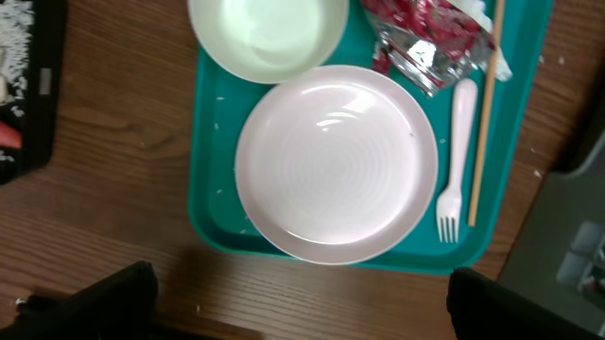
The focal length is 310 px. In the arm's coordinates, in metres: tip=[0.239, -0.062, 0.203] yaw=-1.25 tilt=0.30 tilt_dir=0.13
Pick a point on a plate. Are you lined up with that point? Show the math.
Plate: at (337, 163)
Spot straight below the gripper: (289, 170)
Offset right in the picture ≈ 0.046 m
Offset up in the picture ≈ 0.007 m
Picture right, in the arm's axes = (cos(yaw), sin(yaw)) = (cos(-1.25), sin(-1.25)) = (0.315, -0.949)
Picture up, in the arm's axes = (-sin(yaw), cos(yaw)) = (0.949, 0.315)
Move = offset right · picture right + offset up · picture up = 0.046 · (0.315, -0.949) + 0.007 · (0.949, 0.315) = (0.021, -0.041) m
Goal = tip + move = (0.239, -0.062) + (0.021, -0.041) = (0.260, -0.103) m
Length of the move = √(0.021² + (-0.041)²) = 0.046 m
Lined up (within 0.02 m)? 0.046 ≥ 0.02, so no
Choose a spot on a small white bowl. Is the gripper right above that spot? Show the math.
Small white bowl: at (269, 38)
Spot straight below the gripper: (289, 170)
Offset right in the picture ≈ -0.019 m
Offset up in the picture ≈ 0.121 m
Picture right, in the arm's axes = (cos(yaw), sin(yaw)) = (cos(-1.25), sin(-1.25)) = (0.315, -0.949)
Picture up, in the arm's axes = (-sin(yaw), cos(yaw)) = (0.949, 0.315)
Move = offset right · picture right + offset up · picture up = -0.019 · (0.315, -0.949) + 0.121 · (0.949, 0.315) = (0.109, 0.056) m
Goal = tip + move = (0.239, -0.062) + (0.109, 0.056) = (0.348, -0.006) m
Length of the move = √(0.109² + 0.056²) = 0.123 m
Lined up (within 0.02 m)? 0.123 ≥ 0.02, so no
